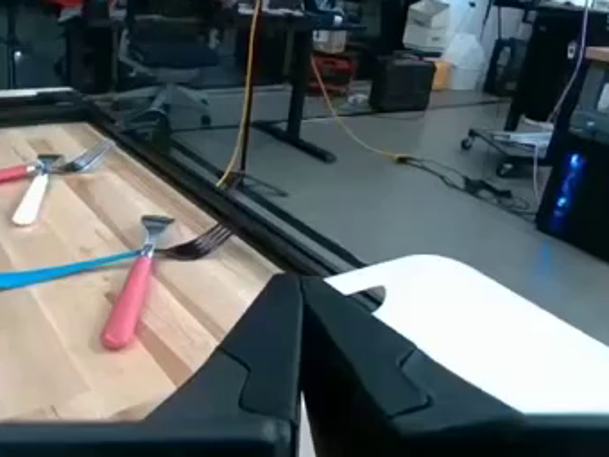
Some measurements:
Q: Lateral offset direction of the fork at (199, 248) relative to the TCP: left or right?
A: left
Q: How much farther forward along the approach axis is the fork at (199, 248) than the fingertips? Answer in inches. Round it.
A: 13
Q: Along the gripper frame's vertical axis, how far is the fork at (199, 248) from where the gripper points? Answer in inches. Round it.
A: 6 down
